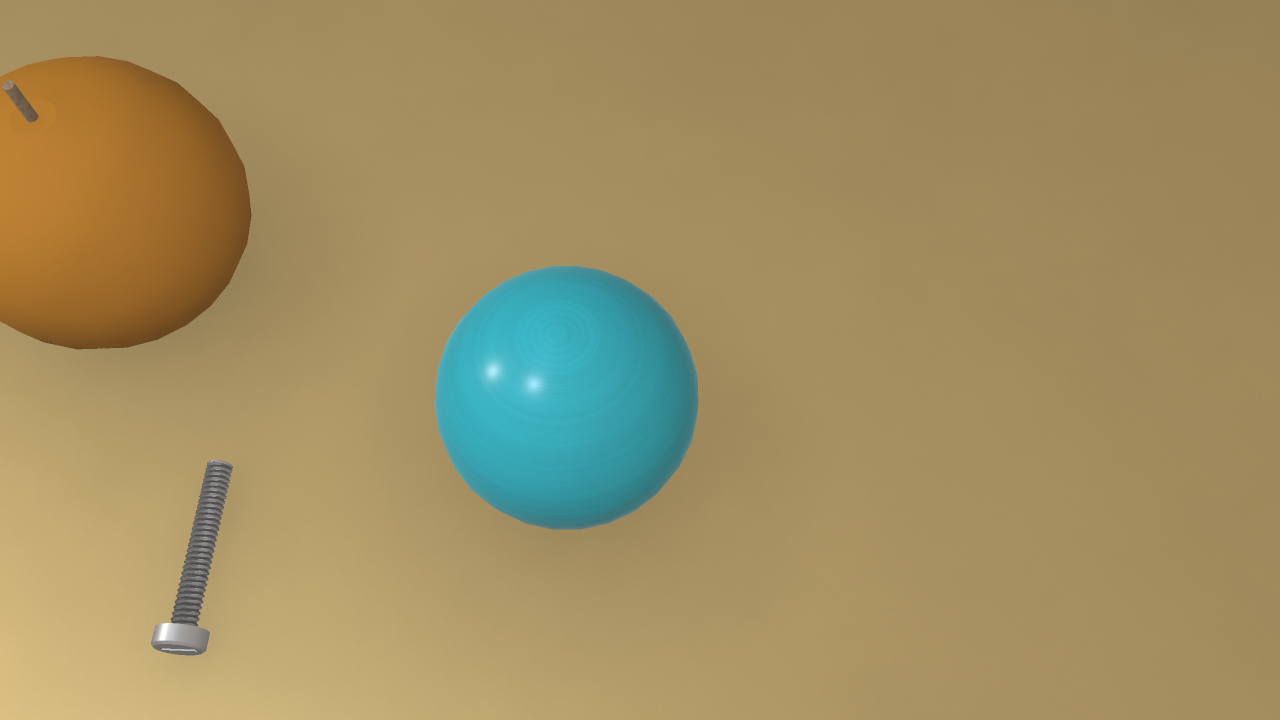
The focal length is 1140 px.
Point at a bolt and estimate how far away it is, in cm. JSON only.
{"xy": [196, 568], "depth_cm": 25.2}
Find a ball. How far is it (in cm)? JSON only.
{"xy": [566, 397], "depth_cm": 21.9}
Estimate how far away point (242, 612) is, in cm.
25.5
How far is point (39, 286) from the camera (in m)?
0.24
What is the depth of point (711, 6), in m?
0.34
